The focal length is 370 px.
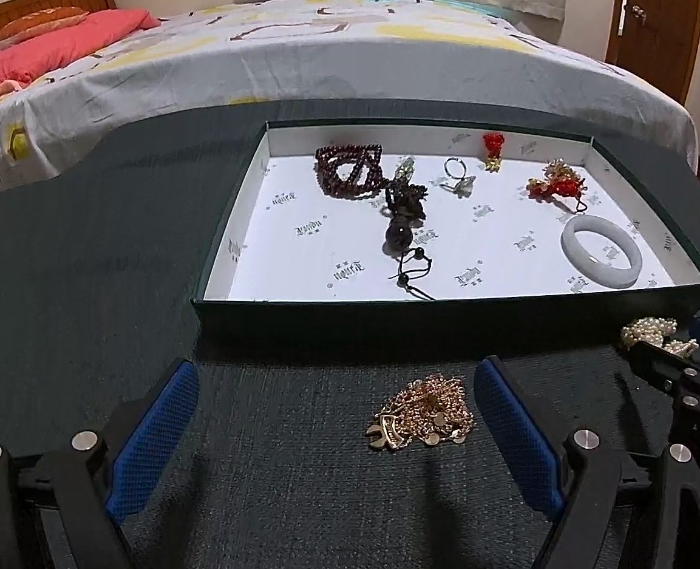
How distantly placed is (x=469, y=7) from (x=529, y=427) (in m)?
1.912

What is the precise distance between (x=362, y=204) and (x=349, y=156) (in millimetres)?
63

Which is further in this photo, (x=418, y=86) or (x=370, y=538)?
(x=418, y=86)

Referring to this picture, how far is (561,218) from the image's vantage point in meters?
0.257

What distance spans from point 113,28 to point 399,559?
1.576 m

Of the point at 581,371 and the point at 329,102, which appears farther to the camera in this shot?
the point at 329,102

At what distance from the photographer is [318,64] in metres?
0.464

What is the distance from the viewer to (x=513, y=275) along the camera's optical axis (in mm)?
214

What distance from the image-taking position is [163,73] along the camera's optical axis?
1.545 ft

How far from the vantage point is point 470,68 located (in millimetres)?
449

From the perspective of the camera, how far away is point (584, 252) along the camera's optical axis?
21.5cm

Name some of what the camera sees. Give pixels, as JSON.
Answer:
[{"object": "gold chain", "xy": [422, 413]}]

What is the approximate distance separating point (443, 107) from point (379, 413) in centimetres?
42.2

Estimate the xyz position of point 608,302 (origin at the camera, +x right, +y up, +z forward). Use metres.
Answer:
(0.133, -0.011, 0.160)

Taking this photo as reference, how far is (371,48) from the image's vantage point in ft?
1.475

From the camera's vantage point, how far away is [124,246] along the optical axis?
0.770 feet

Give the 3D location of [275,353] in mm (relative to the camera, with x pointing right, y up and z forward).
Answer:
(-36, -34, 179)

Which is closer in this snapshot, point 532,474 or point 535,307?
point 532,474
